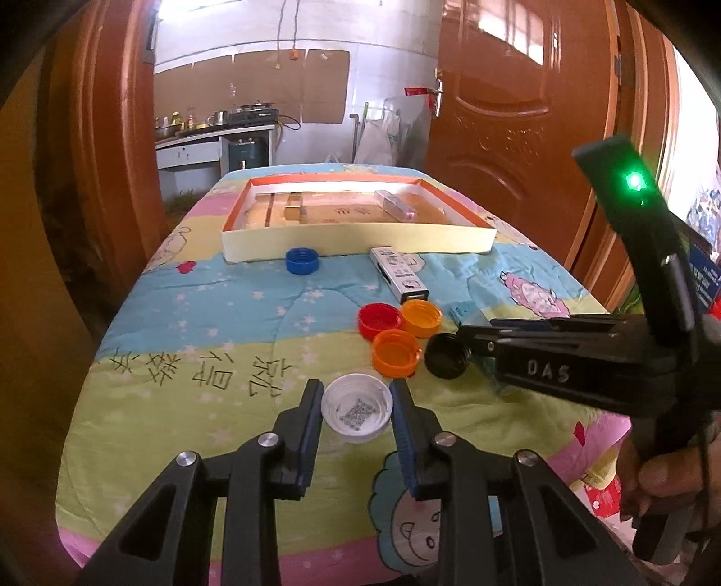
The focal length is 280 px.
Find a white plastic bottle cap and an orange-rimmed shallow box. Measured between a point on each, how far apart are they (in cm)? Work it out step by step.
White plastic bottle cap: pixel (356, 405), depth ≈ 11.5 cm
Orange-rimmed shallow box: pixel (331, 214), depth ≈ 34.0 cm
Gap in the image plane ≈ 17.2 cm
Depth gap = 34.0 - 11.5 = 22.5 cm
Distance = √(gap in the image plane² + depth gap²) = √(17.2² + 22.5²) = 28.3 cm
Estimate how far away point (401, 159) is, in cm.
157.7
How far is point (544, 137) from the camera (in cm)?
48.5
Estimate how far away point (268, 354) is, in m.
0.166
